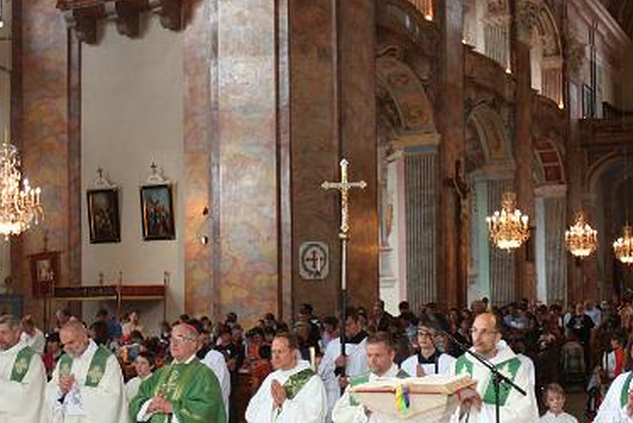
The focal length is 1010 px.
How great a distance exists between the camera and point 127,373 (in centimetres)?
1225

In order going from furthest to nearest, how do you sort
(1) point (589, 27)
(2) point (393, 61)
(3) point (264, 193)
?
(1) point (589, 27) → (2) point (393, 61) → (3) point (264, 193)

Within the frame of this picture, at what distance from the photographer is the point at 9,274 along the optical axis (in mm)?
19129

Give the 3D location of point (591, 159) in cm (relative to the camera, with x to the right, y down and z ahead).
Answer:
(874, -166, 3168)

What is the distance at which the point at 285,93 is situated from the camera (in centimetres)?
1625

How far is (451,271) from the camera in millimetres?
20998

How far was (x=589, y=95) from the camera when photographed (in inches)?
1296

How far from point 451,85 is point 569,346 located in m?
6.44

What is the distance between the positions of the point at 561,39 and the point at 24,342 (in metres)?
24.1

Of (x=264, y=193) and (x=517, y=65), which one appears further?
(x=517, y=65)

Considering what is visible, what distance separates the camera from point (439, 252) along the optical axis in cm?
2075

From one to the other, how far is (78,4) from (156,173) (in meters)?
3.26

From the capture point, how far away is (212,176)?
16831 millimetres

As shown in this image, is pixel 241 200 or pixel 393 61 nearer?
pixel 241 200

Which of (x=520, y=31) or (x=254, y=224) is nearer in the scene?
(x=254, y=224)

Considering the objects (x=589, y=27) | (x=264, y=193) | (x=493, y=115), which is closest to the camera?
(x=264, y=193)

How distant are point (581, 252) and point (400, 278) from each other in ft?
19.3

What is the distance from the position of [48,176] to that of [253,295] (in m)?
5.05

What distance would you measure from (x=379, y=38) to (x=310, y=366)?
1263cm

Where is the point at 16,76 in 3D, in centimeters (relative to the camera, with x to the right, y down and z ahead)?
(-548, -246, 1931)

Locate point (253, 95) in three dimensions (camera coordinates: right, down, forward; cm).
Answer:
(-100, -185, 1650)

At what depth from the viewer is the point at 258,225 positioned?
16204mm

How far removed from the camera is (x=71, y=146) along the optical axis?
18769 millimetres
